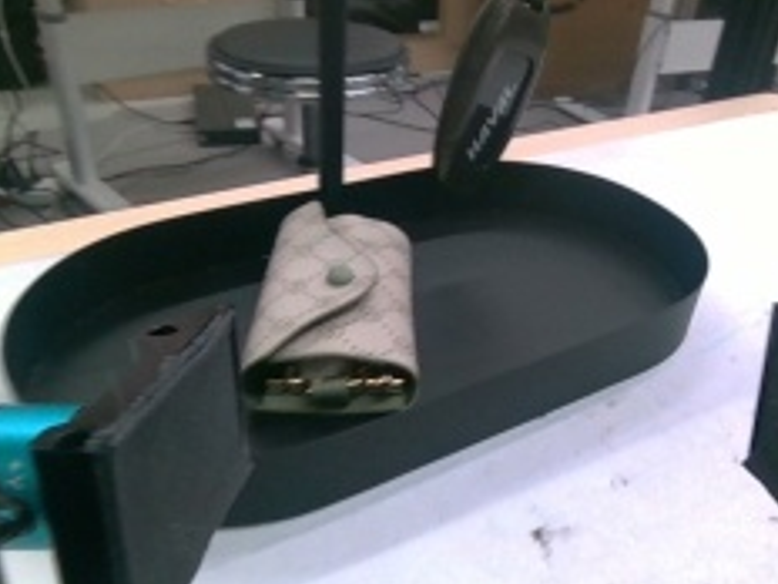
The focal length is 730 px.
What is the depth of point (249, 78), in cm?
103.7
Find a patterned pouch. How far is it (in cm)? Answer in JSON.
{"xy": [330, 350], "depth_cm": 25.0}
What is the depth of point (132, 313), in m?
0.30
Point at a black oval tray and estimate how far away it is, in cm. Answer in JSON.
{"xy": [558, 263], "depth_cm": 37.1}
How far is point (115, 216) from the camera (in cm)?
41.0
